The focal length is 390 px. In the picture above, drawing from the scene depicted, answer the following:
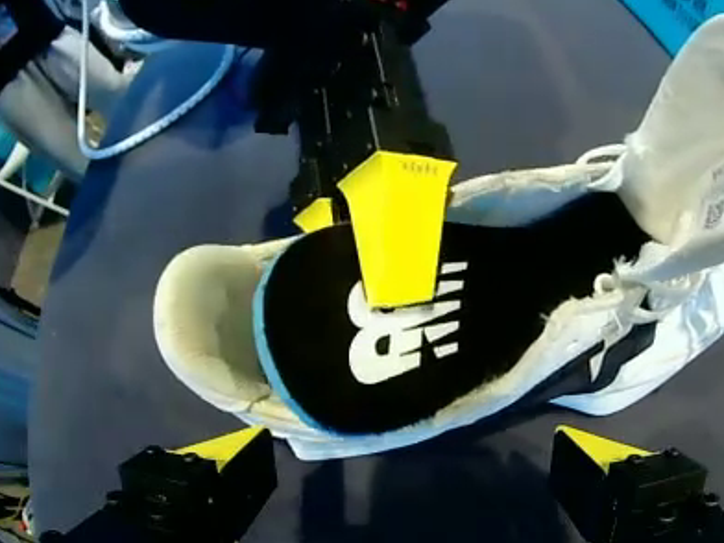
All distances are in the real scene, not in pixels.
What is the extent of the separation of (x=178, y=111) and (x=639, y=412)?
1.458 feet

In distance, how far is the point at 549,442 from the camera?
164 millimetres

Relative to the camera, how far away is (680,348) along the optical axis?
0.417 feet

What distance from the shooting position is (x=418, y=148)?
9.8 centimetres

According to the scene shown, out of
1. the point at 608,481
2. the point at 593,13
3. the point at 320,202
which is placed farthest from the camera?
the point at 593,13

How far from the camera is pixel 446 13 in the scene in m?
0.337

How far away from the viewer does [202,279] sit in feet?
0.346

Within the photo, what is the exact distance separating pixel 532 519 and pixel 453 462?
5.2 centimetres

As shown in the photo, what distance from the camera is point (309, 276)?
0.342ft

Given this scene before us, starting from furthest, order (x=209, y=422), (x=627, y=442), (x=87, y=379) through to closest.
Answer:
1. (x=87, y=379)
2. (x=209, y=422)
3. (x=627, y=442)

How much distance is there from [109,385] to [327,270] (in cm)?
22.5

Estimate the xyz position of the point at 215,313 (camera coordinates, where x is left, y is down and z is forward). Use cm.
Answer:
(4.3, 1.2, 10.7)

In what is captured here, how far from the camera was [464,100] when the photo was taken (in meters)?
0.271

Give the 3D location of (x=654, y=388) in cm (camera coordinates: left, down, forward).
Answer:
(-15.7, 6.3, 16.0)

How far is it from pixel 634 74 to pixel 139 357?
468 millimetres

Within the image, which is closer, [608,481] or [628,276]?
[608,481]

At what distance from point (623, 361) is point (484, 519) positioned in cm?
10.2

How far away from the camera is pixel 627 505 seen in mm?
54

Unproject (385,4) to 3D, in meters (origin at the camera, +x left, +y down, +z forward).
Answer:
(-0.004, -0.087, 0.105)

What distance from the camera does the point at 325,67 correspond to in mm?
123

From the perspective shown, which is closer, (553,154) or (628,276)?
(628,276)

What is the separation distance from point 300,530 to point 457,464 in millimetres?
90

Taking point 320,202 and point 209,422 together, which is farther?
point 209,422
